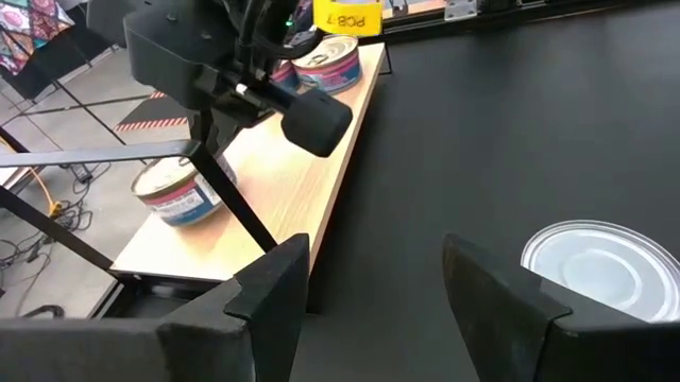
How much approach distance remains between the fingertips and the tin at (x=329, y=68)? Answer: 34.3 centimeters
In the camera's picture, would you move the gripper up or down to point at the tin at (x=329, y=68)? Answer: up
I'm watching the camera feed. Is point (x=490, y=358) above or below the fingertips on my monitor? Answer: below
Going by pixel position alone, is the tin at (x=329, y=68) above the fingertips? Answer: yes
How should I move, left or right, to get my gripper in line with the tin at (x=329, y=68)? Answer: left
